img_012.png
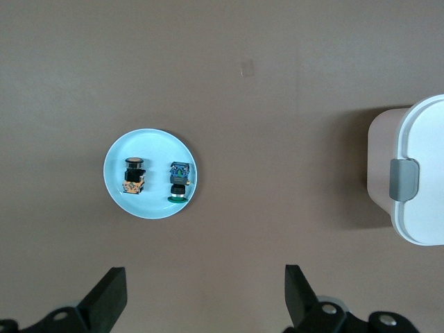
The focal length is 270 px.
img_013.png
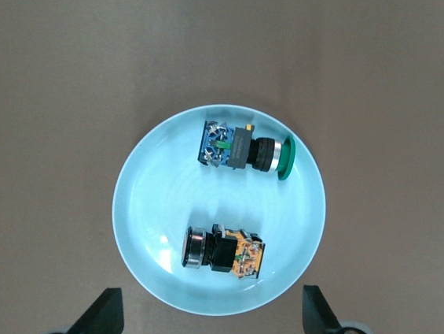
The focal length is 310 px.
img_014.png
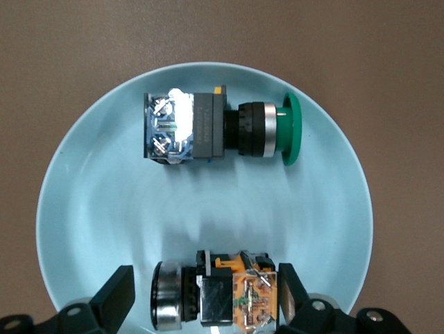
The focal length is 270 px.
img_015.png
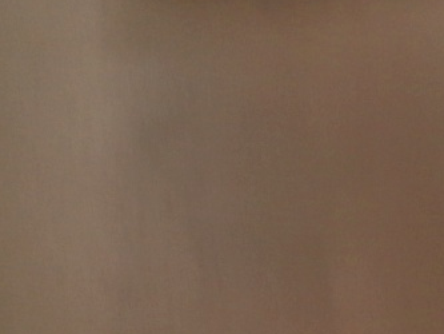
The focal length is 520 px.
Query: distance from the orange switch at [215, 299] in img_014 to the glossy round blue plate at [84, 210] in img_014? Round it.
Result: 0.09 meters
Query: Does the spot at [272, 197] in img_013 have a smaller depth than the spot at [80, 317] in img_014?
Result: No
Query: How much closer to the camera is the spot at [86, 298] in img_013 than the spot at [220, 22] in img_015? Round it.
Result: 0.07 meters
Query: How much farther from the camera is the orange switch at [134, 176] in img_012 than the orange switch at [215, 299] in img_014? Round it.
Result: 0.38 meters
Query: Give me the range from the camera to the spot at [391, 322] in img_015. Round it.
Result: 0.27 meters
